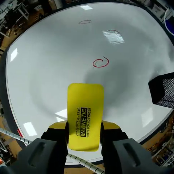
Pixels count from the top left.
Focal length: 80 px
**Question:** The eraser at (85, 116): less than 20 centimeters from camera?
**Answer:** yep

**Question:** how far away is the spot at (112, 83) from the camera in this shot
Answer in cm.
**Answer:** Close to 16.9 centimeters.

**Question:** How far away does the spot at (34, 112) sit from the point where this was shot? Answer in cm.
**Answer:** The camera is 17.4 centimeters from the spot at (34, 112).

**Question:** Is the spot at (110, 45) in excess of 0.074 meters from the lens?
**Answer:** yep

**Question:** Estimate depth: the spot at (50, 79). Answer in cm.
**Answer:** 17.6 centimeters.

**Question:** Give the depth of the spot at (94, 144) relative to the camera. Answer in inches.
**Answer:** That's 3.3 inches.

